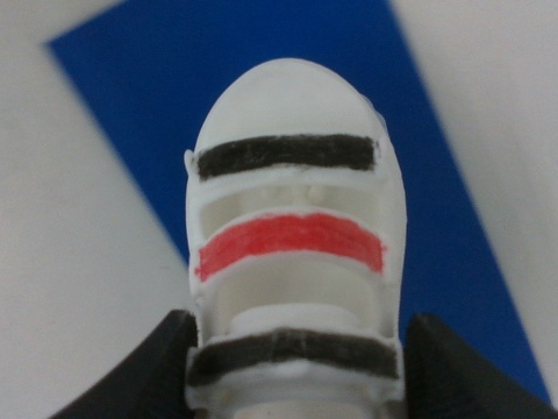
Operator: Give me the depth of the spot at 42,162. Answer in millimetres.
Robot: The camera is 180 mm from the spot at 42,162.
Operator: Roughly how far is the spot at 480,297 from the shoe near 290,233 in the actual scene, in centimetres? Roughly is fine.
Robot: That's roughly 12 cm.
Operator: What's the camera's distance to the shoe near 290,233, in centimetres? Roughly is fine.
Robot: The camera is 11 cm from the shoe near 290,233.
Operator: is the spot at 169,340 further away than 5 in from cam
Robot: Nope
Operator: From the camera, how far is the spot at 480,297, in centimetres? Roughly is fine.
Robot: Maybe 20 cm.
